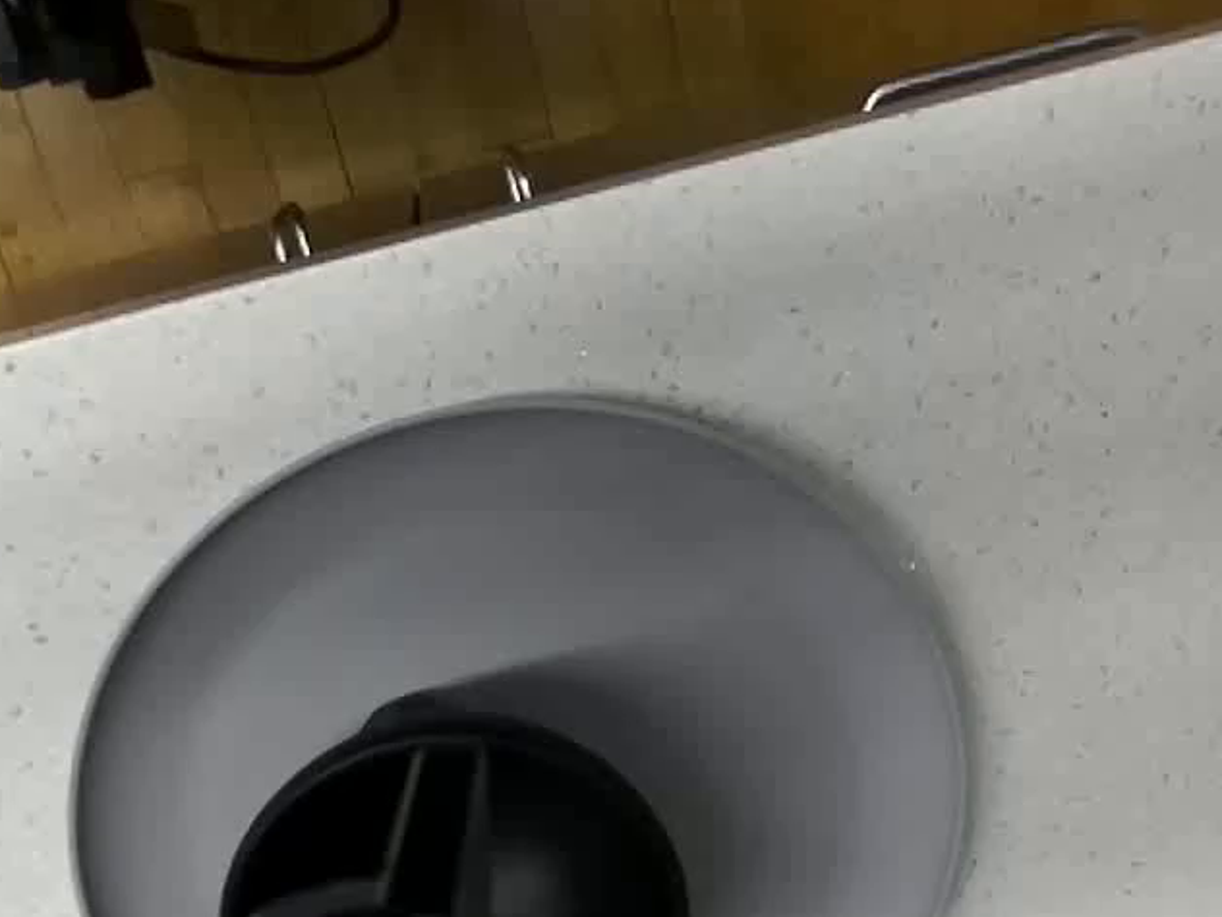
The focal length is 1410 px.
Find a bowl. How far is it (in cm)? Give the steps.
Pixel: (590, 885)
Edges: (255, 817), (687, 884)
Size in pixels = √((687 - 255)² + (884 - 817)²) = 437 px
Real size ≈ 11.1 cm
Depth = focal length × real size / size in pixels = 1410 × 11.1 / 437 = 35.8 cm
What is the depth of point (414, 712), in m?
0.383
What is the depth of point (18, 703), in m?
0.401
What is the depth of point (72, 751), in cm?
38.9
